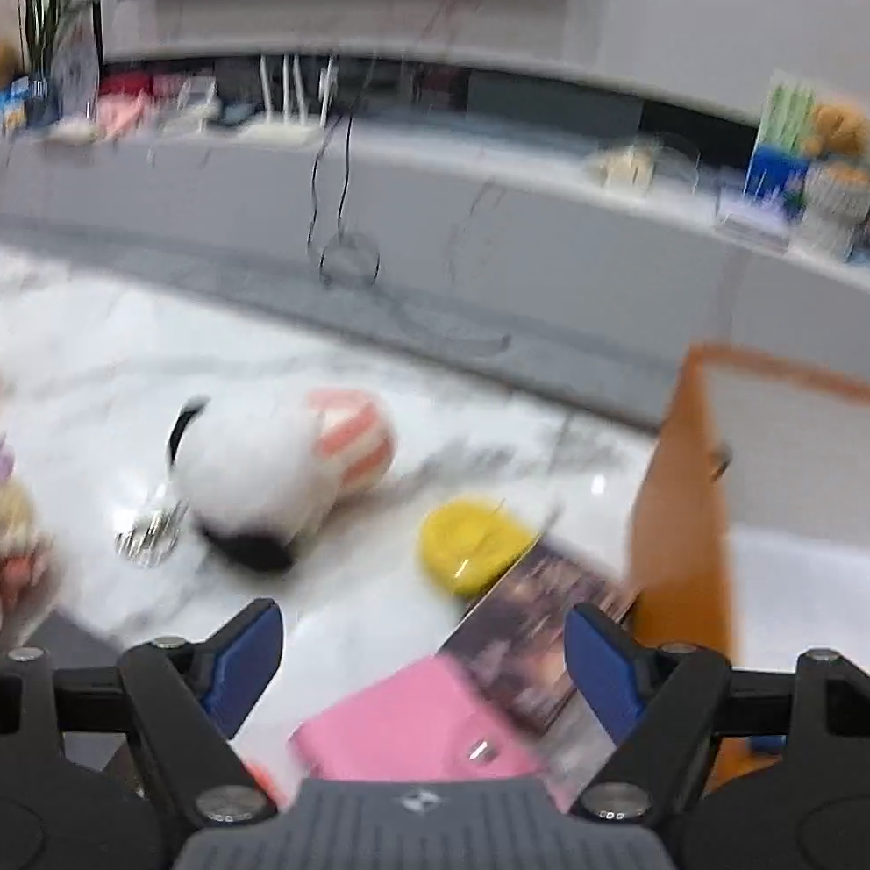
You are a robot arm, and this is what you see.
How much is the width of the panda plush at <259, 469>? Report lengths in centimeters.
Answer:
10.7 centimeters.
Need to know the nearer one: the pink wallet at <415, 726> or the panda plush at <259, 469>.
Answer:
The pink wallet.
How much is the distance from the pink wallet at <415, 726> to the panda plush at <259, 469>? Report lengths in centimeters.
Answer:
13.7 centimeters.
